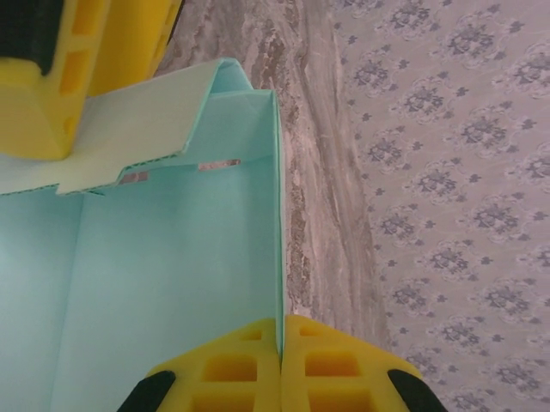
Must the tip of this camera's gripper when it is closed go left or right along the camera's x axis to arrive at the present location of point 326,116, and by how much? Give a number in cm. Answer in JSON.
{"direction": "right", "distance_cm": 6.2}

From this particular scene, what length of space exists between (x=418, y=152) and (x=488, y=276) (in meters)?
0.200

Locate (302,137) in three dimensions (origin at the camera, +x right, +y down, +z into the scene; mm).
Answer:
(29, -74, 364)

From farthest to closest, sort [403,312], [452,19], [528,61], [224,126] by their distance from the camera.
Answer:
[403,312] > [452,19] > [528,61] > [224,126]

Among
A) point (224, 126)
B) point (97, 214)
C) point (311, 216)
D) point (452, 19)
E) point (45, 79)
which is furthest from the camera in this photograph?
point (452, 19)

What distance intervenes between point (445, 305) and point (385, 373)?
51.4 centimetres

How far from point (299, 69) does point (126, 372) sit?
344 mm

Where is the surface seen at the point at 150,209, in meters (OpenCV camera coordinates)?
(-0.050, 0.001, 0.133)

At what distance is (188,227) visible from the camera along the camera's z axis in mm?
128

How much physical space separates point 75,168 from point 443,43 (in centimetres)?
49.2

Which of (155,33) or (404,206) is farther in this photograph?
(404,206)

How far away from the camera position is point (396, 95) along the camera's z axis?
0.481 meters

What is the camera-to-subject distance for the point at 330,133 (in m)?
0.427

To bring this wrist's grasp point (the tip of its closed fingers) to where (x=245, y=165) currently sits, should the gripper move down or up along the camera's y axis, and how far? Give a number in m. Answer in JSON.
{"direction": "up", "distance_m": 0.051}

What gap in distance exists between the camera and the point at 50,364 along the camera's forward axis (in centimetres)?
12.5

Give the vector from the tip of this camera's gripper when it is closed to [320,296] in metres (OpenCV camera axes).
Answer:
(0.046, 0.061, 0.263)

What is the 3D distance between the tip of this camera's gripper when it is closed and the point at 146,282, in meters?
0.060

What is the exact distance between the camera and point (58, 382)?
12.6 centimetres

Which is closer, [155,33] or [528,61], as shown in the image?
[155,33]

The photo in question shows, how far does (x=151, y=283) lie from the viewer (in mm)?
126

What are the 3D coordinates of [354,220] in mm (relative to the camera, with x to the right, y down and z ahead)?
(107, 19, 461)

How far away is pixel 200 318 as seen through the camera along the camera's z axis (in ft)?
0.392

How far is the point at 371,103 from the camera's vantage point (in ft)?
1.643

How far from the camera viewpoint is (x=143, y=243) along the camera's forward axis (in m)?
0.130

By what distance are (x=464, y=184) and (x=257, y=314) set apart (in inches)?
17.29

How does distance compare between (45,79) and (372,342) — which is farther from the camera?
(372,342)

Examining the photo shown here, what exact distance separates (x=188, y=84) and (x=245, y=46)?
237mm
